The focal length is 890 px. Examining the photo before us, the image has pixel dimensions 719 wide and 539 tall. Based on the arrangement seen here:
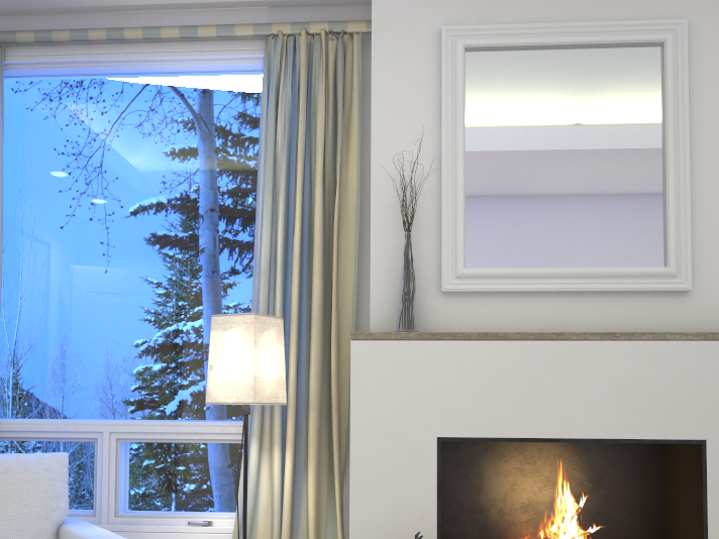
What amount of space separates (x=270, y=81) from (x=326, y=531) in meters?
1.78

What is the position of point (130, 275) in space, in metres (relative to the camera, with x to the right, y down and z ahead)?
(-0.95, 0.02, 3.69)

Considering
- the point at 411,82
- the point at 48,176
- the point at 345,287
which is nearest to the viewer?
the point at 411,82

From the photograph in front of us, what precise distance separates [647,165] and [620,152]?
0.10m

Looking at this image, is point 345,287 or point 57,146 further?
point 57,146

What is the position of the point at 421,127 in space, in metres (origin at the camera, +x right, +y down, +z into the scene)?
(0.22, -0.50, 3.23)

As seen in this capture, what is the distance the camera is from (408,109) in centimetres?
325

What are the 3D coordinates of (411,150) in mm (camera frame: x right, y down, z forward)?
(182, -416, 3222)

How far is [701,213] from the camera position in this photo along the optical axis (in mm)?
3132

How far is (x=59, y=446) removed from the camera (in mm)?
3532

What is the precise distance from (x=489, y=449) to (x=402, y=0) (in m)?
1.68

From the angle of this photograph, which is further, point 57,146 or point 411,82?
point 57,146

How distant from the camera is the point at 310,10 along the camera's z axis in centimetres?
374

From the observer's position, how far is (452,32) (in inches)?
128

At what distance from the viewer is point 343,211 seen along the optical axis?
3.53 meters

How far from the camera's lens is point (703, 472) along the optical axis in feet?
9.51

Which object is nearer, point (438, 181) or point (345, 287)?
point (438, 181)

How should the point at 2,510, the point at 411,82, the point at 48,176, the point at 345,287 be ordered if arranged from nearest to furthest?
the point at 2,510, the point at 411,82, the point at 345,287, the point at 48,176

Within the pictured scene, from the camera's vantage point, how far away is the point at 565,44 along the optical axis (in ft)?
10.6

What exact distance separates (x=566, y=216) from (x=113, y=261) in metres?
1.82

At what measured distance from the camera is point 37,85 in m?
3.84

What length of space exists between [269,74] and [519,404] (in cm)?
165

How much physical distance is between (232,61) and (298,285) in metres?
0.99
